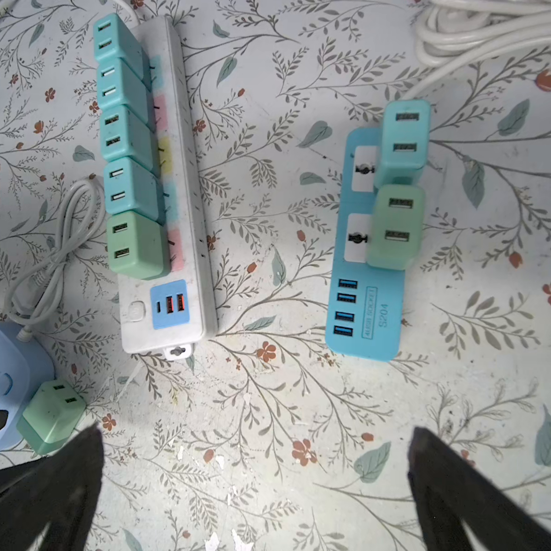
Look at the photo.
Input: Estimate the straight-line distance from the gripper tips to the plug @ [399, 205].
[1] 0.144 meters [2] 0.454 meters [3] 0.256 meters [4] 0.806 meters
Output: [1] 0.144 meters
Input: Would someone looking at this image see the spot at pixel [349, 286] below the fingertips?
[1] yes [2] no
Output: [2] no
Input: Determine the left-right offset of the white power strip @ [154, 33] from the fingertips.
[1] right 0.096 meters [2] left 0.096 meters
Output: [2] left 0.096 meters
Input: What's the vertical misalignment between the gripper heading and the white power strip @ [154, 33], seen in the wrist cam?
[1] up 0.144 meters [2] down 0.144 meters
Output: [1] up 0.144 meters
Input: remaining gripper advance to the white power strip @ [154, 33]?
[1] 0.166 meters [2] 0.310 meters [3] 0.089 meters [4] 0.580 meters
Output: [2] 0.310 meters
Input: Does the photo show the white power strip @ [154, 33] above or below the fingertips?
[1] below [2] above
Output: [2] above
